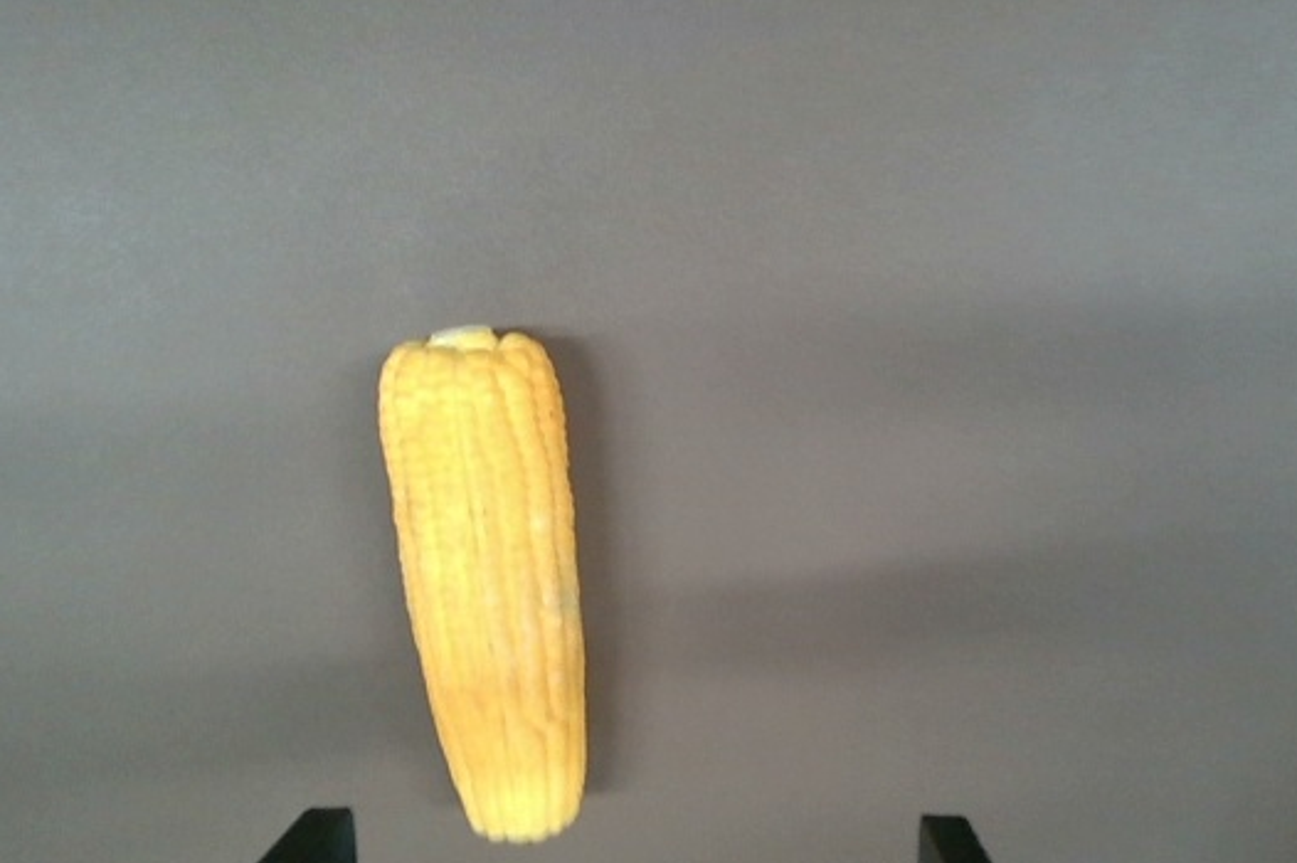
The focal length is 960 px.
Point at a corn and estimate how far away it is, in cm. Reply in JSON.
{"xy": [469, 398], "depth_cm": 24.7}
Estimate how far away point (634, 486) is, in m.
0.300
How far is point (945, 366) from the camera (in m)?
0.295
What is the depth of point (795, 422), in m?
0.297
